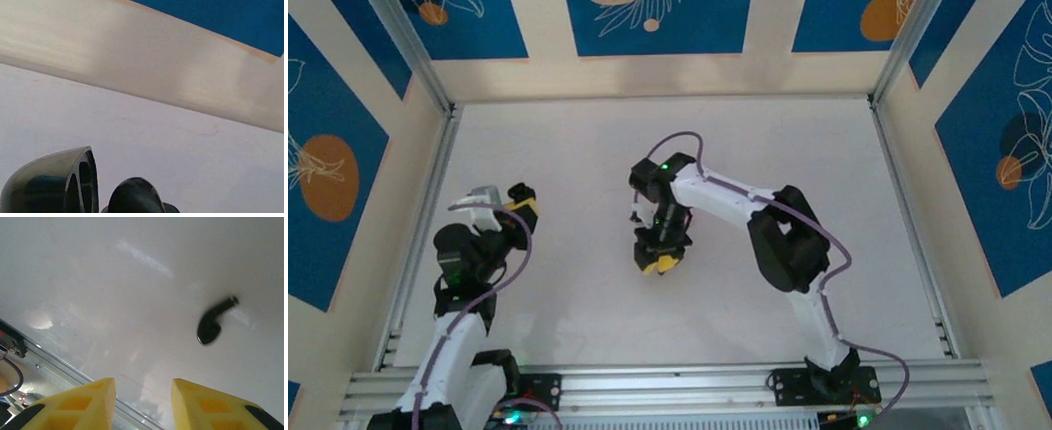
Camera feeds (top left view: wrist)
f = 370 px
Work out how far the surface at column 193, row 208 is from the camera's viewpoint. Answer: 42.9 centimeters
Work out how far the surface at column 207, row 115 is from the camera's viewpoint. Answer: 66.4 centimeters
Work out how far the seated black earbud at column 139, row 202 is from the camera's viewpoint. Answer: 7.8 centimeters
